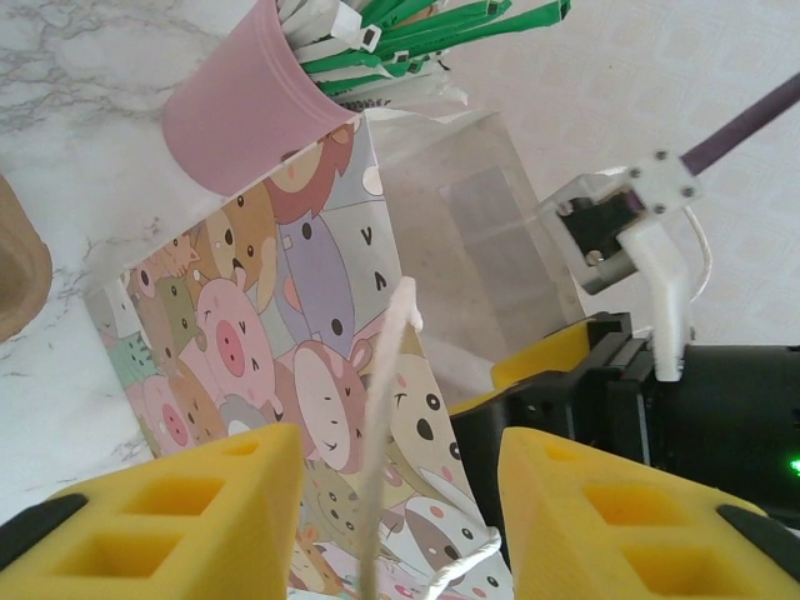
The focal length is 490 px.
What's the approach-axis offset to the bag at pixel (245,328) from the fingertips?
1) 11.1 cm 2) 6.1 cm 3) 3.4 cm
1)
how far in front of the tool tip is the brown pulp cup carrier at pixel (26,265), along the approach
1) 7.2 cm 2) 14.8 cm
2)
What left-right shift would put the TCP in line with the brown pulp cup carrier at pixel (26,265)?
1) 19.1 cm left 2) 19.1 cm right
1)
